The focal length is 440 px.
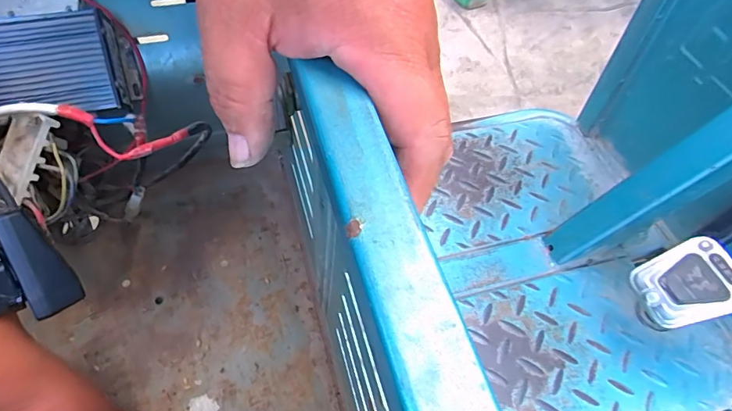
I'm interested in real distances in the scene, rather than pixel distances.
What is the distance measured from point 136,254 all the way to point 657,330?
566mm

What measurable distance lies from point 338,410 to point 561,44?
1071mm

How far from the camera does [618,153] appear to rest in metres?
0.596

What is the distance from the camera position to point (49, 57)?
0.366 m

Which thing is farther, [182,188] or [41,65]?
[182,188]

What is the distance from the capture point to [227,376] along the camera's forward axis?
414mm

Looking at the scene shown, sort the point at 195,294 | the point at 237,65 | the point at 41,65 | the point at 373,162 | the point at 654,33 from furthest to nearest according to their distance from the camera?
the point at 654,33
the point at 195,294
the point at 41,65
the point at 237,65
the point at 373,162

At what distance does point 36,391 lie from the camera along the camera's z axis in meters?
0.273

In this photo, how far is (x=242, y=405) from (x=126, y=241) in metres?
0.227

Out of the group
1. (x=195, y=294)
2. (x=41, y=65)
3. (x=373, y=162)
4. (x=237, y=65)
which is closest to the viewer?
(x=373, y=162)

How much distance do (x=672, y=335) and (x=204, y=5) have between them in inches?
21.44

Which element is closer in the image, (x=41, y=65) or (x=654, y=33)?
(x=41, y=65)

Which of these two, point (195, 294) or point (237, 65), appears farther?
point (195, 294)

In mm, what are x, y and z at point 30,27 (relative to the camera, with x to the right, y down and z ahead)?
(-292, -154, 361)

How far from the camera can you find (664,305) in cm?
40.9

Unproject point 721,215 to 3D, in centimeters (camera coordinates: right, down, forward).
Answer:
(36.8, 1.1, 48.3)

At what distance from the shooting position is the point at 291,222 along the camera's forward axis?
20.22 inches

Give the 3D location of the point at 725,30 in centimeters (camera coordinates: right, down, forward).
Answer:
(34.9, -17.1, 45.6)

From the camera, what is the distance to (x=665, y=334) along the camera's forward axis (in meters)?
0.479

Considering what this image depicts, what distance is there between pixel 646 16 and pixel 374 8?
53.0cm

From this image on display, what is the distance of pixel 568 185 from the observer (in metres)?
0.577

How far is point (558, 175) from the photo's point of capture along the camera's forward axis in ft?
1.926

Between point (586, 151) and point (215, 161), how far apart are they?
49.6 cm
